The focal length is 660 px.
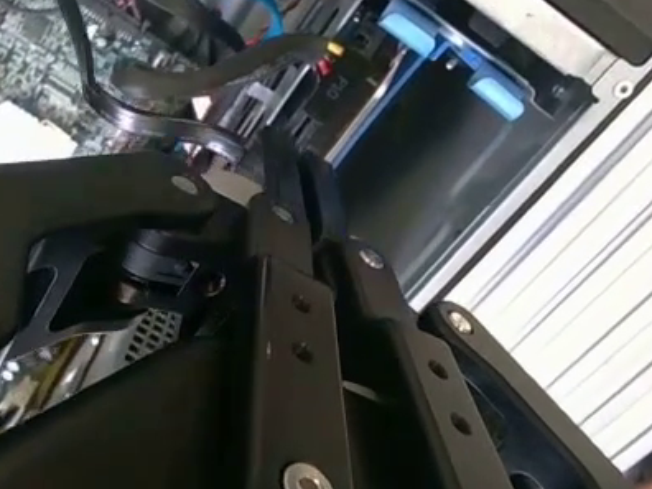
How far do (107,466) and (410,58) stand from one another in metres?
0.174

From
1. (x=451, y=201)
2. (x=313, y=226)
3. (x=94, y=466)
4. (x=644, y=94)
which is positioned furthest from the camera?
(x=644, y=94)

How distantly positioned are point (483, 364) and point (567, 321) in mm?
317

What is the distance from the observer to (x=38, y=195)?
0.296 feet

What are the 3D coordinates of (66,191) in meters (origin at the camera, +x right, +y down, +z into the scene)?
(-0.039, -0.008, 0.094)

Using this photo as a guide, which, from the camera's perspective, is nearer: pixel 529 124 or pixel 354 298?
pixel 354 298

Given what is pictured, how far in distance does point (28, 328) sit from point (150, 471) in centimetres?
3.5

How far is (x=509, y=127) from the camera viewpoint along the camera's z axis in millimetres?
221

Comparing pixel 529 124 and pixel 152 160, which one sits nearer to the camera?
pixel 152 160

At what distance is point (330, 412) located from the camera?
81 millimetres

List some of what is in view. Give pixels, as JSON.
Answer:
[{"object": "black wire", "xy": [116, 109]}]

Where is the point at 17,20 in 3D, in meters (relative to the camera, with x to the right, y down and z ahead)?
(-0.155, -0.113, 0.308)

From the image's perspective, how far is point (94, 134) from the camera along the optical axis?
0.337 metres

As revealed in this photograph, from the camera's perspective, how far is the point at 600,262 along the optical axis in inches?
15.37

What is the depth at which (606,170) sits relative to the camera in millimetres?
363

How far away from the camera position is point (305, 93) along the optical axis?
0.651ft

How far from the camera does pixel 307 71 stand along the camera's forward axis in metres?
0.194
